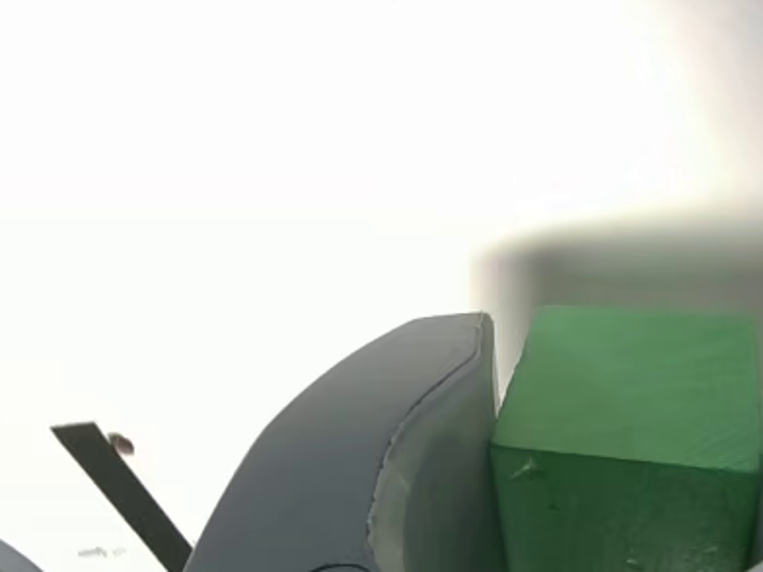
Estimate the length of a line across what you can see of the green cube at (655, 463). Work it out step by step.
Physical span ≈ 3.7 cm
Edge pixels: (493, 463), (762, 463)
Span in the image = 762 − 493 = 269 px
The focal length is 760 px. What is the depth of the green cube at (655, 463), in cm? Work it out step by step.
Distance from the camera = focal length × physical span ÷ span in the image = 760 × 3.7 ÷ 269 = 10.5 cm
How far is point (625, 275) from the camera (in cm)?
16.1
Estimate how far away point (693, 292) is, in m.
0.16
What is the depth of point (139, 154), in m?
0.17
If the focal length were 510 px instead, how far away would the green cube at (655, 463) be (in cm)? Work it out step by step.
Distance from the camera = focal length × physical span ÷ span in the image = 510 × 3.7 ÷ 269 = 7.0 cm
